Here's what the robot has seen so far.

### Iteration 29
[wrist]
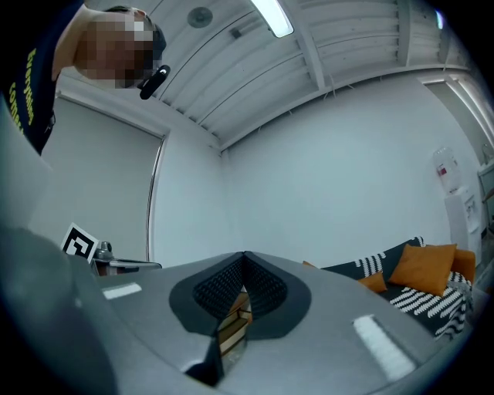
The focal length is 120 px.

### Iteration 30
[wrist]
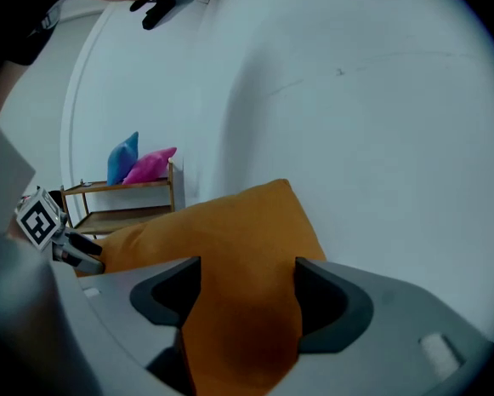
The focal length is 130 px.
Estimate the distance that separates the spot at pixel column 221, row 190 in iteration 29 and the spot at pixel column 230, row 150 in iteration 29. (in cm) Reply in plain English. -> It comes to 85 cm.
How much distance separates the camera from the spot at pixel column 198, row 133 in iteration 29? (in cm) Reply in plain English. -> Close to 170 cm.
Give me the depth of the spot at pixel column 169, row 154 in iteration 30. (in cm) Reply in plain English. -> Looks like 69 cm.
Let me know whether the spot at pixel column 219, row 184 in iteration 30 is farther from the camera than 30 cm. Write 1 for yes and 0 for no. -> 1
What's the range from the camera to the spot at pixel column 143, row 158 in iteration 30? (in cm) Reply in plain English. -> The camera is 57 cm from the spot at pixel column 143, row 158 in iteration 30.
